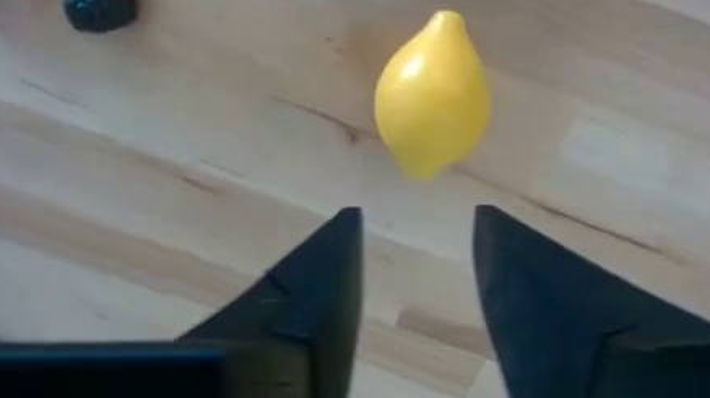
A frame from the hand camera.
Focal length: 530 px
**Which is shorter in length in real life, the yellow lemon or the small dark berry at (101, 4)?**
The small dark berry.

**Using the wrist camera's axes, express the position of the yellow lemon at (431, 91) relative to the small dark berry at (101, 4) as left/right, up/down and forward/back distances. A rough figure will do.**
Right: 5 inches, down: 1 inch, back: 1 inch.

